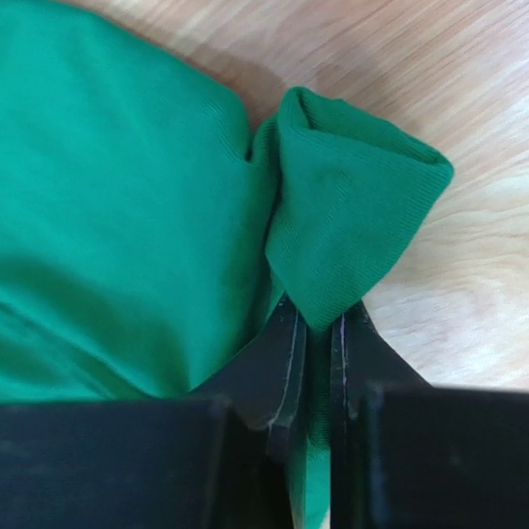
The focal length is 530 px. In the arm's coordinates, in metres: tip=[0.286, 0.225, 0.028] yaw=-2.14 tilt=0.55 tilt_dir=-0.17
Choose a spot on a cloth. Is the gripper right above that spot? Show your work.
Cloth: at (65, 231)
Spot straight below the gripper: (327, 283)
Error right in the picture ≈ -0.089 m
Error up in the picture ≈ 0.011 m
Picture right, in the arm's axes = (cos(yaw), sin(yaw)) = (cos(-2.14), sin(-2.14)) = (-0.539, -0.842)
Picture up, in the arm's axes = (-sin(yaw), cos(yaw)) = (0.842, -0.539)
Move = error right * picture right + error up * picture up = -0.089 * (-0.539, -0.842) + 0.011 * (0.842, -0.539) = (0.057, 0.069) m
New position = tip + move = (0.286, 0.225) + (0.057, 0.069) = (0.343, 0.294) m
Length of the move = sqrt(0.057^2 + 0.069^2) = 0.089 m
Lined up (within 0.02 m)? 0.089 >= 0.02, so no
